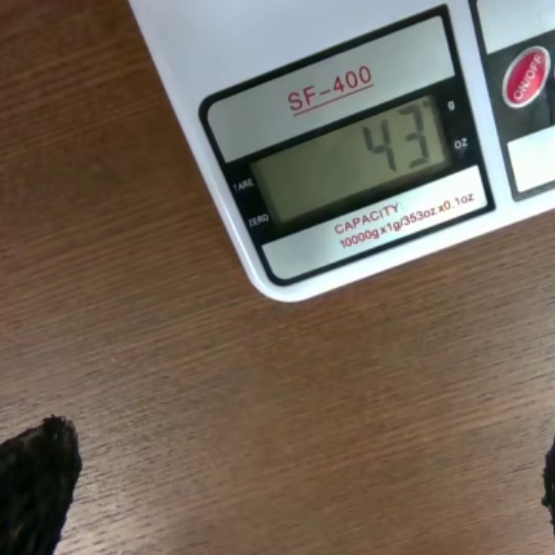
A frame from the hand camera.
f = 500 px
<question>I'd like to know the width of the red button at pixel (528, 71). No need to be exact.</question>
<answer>Best guess: 1 cm.</answer>
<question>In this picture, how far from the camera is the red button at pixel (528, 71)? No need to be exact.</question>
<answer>About 13 cm.</answer>
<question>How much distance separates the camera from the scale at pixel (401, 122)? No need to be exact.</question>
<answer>That's 14 cm.</answer>
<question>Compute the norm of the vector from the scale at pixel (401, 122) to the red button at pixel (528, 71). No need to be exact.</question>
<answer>About 4 cm, straight-line.</answer>
